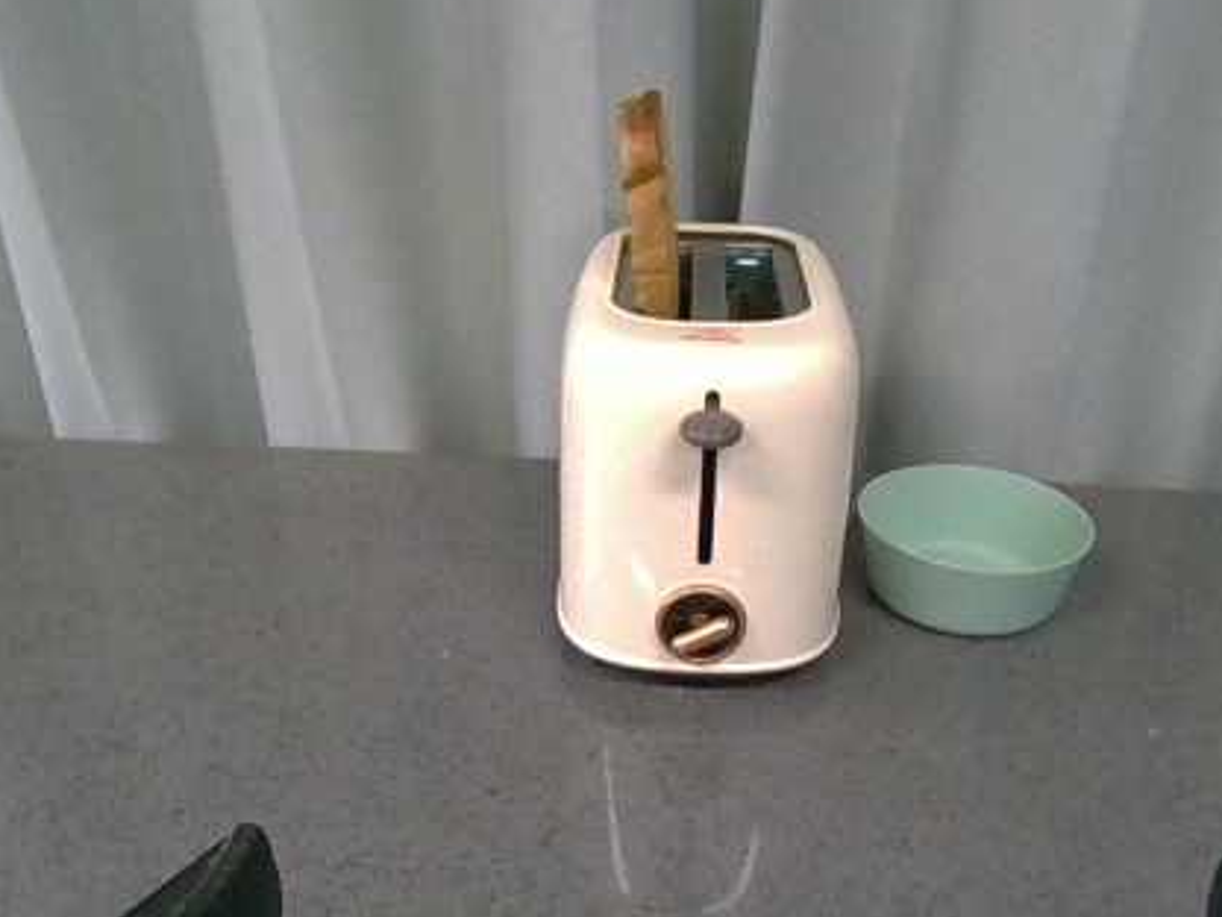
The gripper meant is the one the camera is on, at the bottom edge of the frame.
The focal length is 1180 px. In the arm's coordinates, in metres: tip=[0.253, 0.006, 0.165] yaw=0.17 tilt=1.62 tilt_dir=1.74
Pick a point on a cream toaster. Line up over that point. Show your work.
Cream toaster: pixel (706, 421)
Spot straight below the gripper: below the picture
Offset right in the picture: about 0.023 m
Offset up in the picture: about 0.369 m
Picture right, in the arm's axes = (cos(yaw), sin(yaw)) = (cos(0.17), sin(0.17)) = (0.986, 0.169)
Picture up, in the arm's axes = (-sin(yaw), cos(yaw)) = (-0.169, 0.986)
Move = offset right * picture right + offset up * picture up = 0.023 * (0.986, 0.169) + 0.369 * (-0.169, 0.986) = (-0.040, 0.368) m
Target = tip + move = (0.253, 0.006) + (-0.040, 0.368) = (0.213, 0.374) m
Length of the move = sqrt((-0.040)^2 + 0.368^2) = 0.370 m
Already lined up (within 0.02 m)? 0.370 >= 0.02, so no
